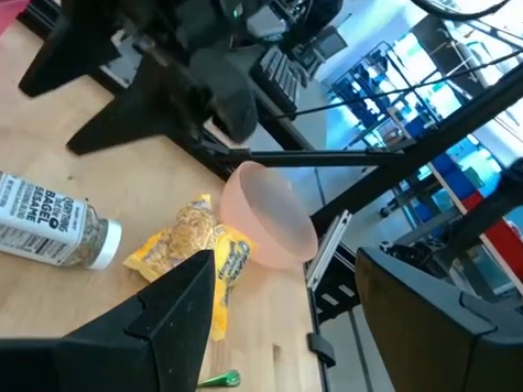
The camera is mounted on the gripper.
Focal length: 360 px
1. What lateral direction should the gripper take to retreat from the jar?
right
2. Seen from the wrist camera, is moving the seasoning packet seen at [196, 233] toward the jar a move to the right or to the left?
left
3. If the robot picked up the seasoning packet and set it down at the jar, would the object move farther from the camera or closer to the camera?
closer
